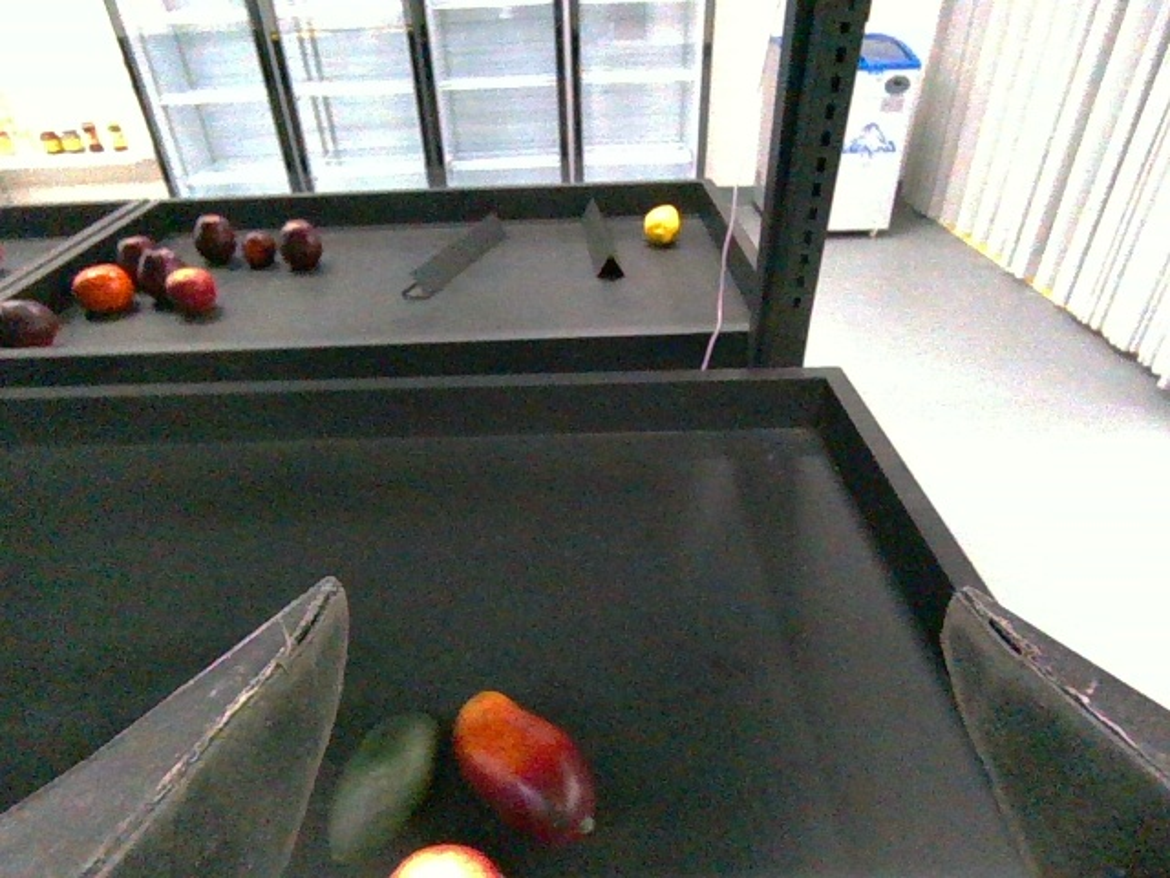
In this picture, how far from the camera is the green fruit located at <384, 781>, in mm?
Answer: 458
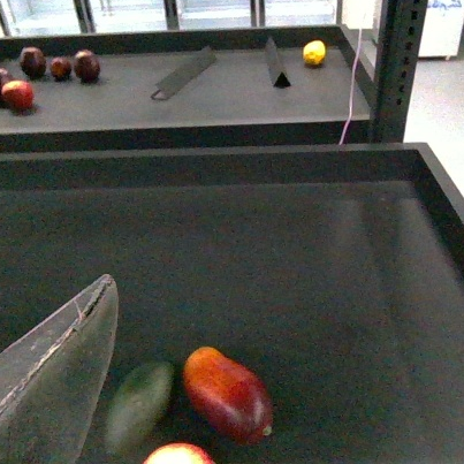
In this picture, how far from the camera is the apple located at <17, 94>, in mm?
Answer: 1174
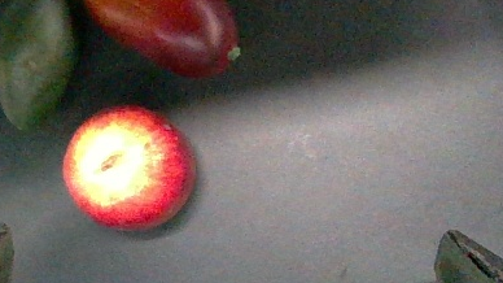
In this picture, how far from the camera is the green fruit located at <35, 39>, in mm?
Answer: 330
